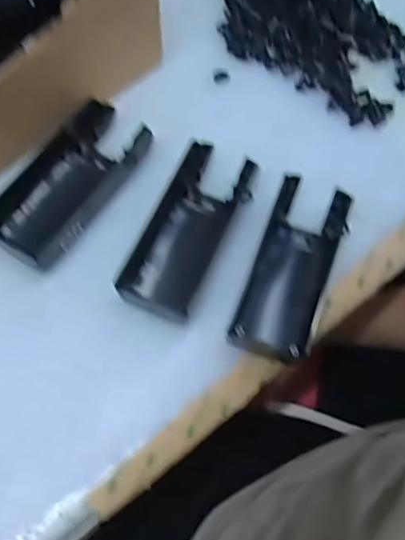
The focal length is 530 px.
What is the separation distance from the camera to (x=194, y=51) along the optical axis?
37.1 cm

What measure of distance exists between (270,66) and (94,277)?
191 millimetres

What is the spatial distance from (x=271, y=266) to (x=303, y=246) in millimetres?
23

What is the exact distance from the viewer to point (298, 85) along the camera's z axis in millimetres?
361

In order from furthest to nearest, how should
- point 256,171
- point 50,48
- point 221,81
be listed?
point 221,81 > point 256,171 > point 50,48

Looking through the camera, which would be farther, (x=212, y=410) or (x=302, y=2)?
(x=302, y=2)

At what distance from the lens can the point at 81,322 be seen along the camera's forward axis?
303 millimetres

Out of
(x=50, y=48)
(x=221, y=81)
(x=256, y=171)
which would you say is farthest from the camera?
(x=221, y=81)

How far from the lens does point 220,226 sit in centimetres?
31.3

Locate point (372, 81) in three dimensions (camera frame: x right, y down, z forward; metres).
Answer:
(0.116, -0.128, 0.359)

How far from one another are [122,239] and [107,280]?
0.083 feet

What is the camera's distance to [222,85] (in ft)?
1.200

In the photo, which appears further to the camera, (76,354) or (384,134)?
(384,134)

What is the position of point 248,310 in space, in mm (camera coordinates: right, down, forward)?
(27, 24, 308)

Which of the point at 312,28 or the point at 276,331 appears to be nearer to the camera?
the point at 276,331

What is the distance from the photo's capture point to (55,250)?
0.307 meters

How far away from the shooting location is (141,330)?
0.303 m

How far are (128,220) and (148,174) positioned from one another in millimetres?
32

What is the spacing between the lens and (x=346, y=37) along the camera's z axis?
0.373 meters

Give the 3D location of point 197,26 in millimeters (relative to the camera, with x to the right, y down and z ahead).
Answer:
(-3, -172, 380)

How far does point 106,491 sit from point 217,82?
266 millimetres

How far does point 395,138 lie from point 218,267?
0.493 feet

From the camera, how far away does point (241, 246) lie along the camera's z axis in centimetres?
31.3
